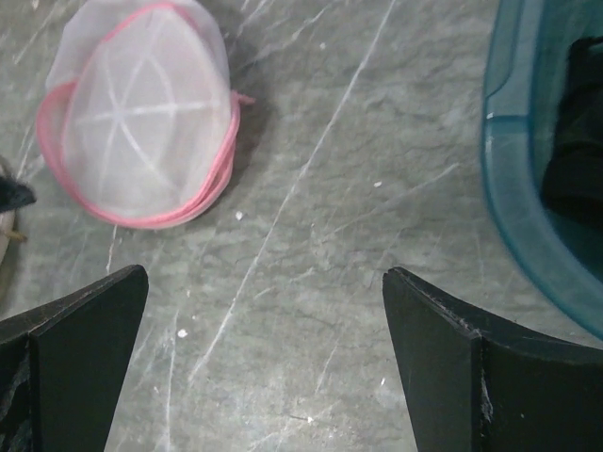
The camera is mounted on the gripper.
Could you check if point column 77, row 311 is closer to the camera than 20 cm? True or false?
True.
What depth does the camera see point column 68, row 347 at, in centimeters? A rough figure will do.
9
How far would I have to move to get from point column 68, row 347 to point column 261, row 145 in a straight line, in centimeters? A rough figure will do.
22
